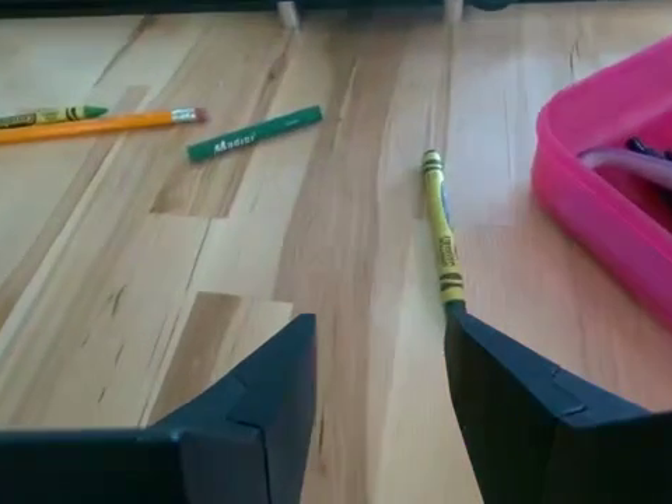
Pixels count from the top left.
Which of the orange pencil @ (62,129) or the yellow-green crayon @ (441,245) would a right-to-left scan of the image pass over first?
The yellow-green crayon.
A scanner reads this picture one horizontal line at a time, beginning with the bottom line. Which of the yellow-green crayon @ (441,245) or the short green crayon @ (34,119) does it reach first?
The yellow-green crayon.
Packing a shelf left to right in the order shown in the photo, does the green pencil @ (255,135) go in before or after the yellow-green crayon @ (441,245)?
Before.
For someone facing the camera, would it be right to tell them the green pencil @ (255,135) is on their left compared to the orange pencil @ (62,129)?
Yes.
